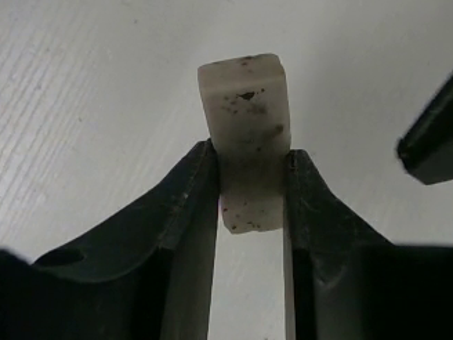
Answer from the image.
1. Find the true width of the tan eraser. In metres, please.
Approximately 0.018 metres.
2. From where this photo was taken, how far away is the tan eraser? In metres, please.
Approximately 0.123 metres.
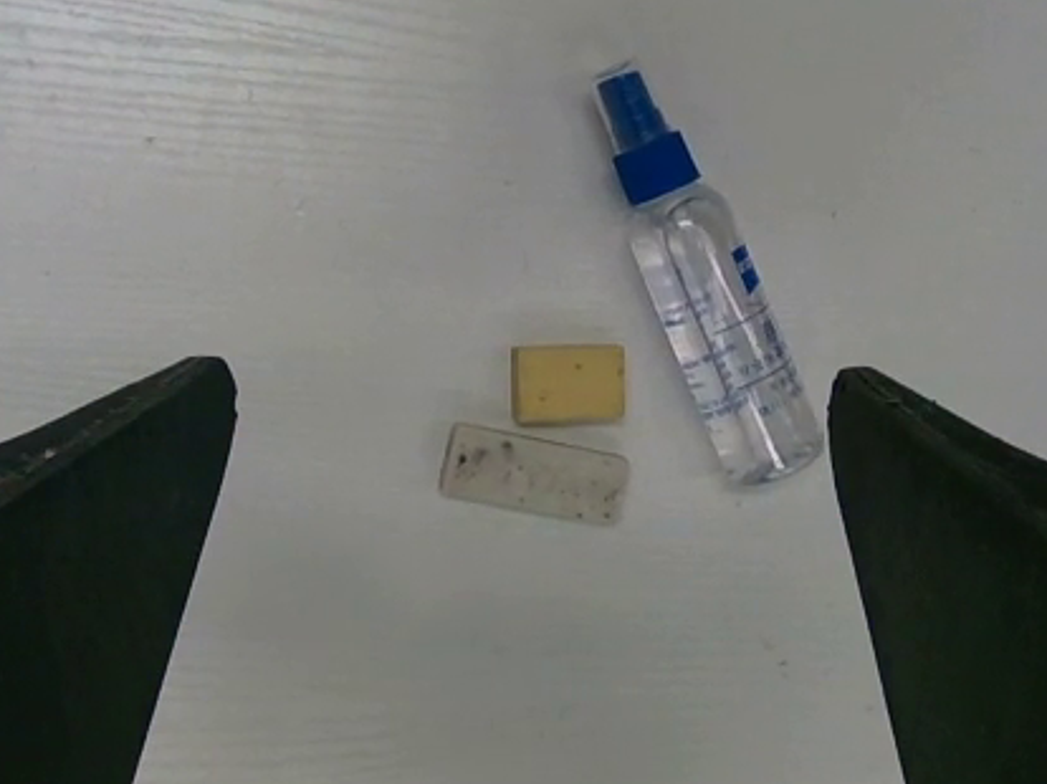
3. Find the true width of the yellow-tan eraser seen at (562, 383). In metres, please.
Approximately 0.022 metres.
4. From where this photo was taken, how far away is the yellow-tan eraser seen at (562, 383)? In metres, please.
Approximately 0.291 metres.
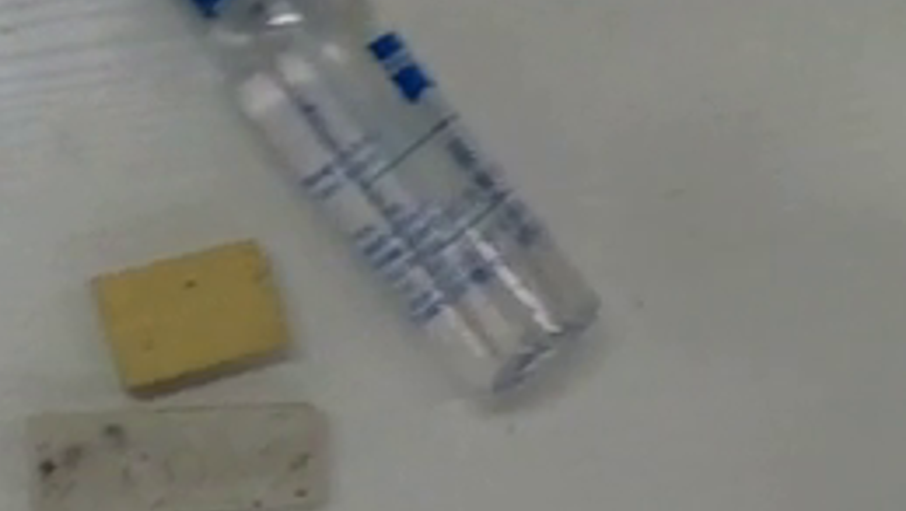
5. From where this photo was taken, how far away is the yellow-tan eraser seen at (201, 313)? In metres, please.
Approximately 0.260 metres.
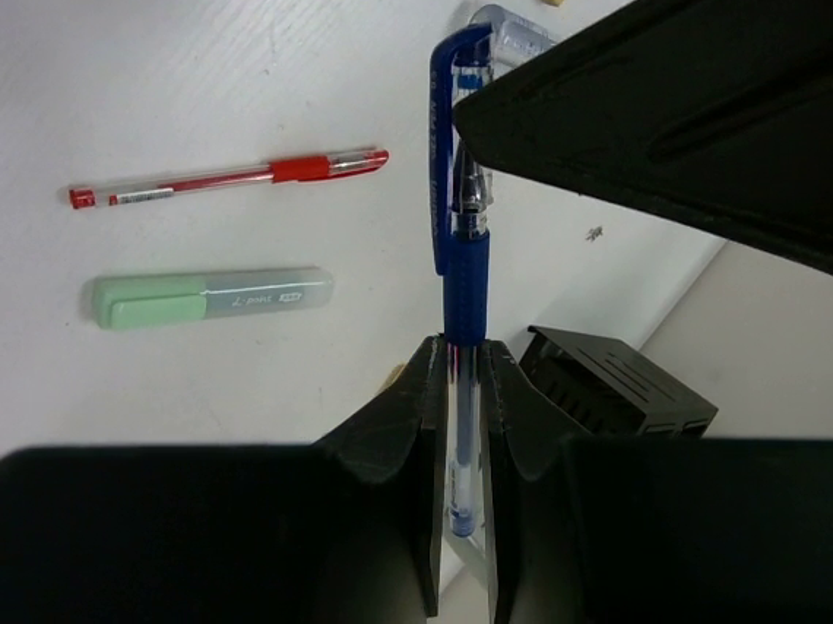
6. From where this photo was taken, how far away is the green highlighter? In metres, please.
Approximately 0.257 metres.
